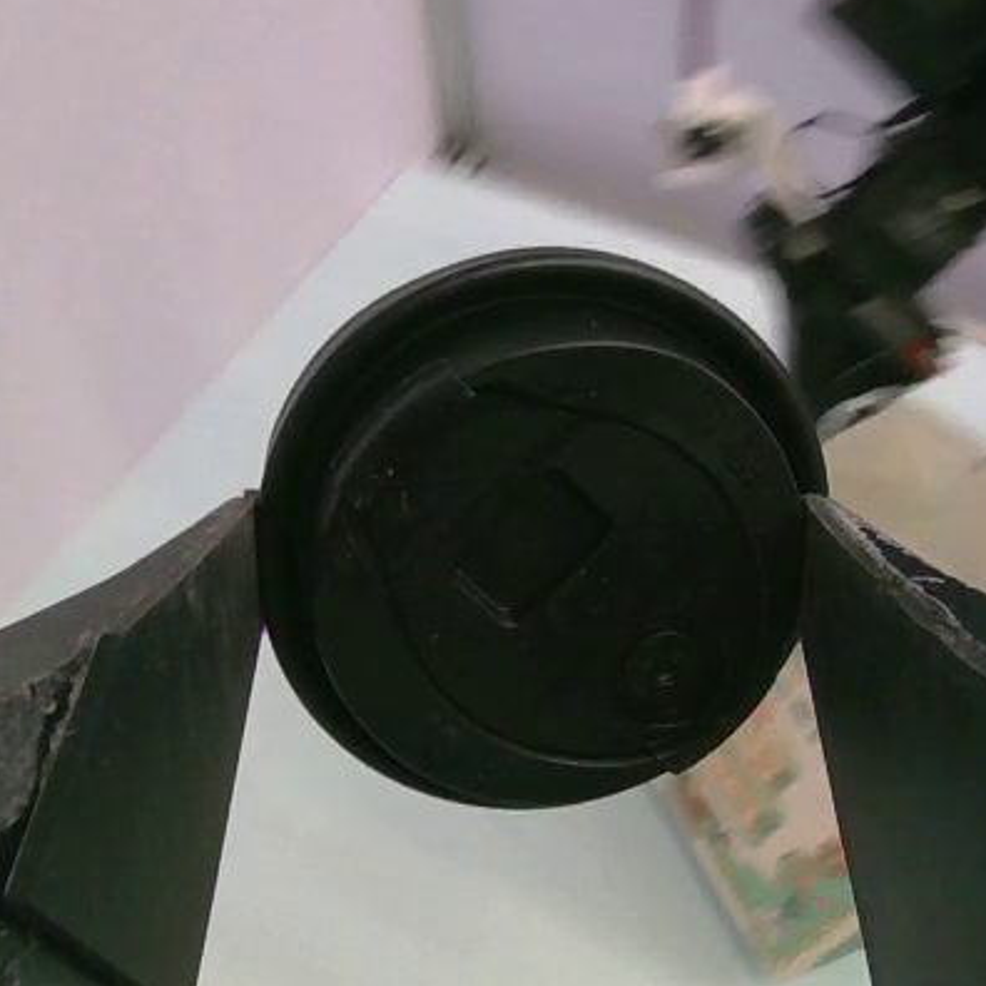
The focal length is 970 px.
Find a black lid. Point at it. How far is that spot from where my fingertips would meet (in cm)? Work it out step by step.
Where the fingertips would meet: pixel (527, 506), depth ≈ 14.9 cm
Black lid: pixel (529, 516), depth ≈ 12.9 cm
Forward = object depth − fingertip depth = 12.9 − 14.9 = -2.0 cm
Right of the fingertips ≈ 0.0 cm
Down from the fingertips ≈ -0.1 cm
Total distance = √(forward² + right² + down²) = √((-2.0)² + 0.0² + (-0.1)²) = 2.0 cm
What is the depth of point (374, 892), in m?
0.573
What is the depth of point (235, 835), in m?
0.597
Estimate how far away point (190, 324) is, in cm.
78.3
